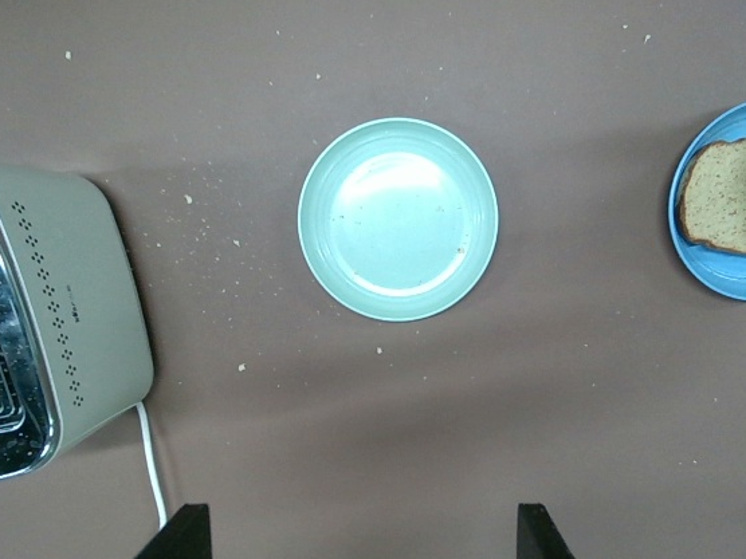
Estimate the left/right move needed to align the gripper with the blue plate at pixel (399,212). Answer in cm. Count right as positive. Answer: 1.0
Estimate the left/right move needed to align the gripper with the toaster. Answer in cm. Count right as positive. Answer: -25.6
With 18 centimeters more along my pointing direction, would I still be short of the blue plate at pixel (399,212)? (yes/no) Answer: Yes.
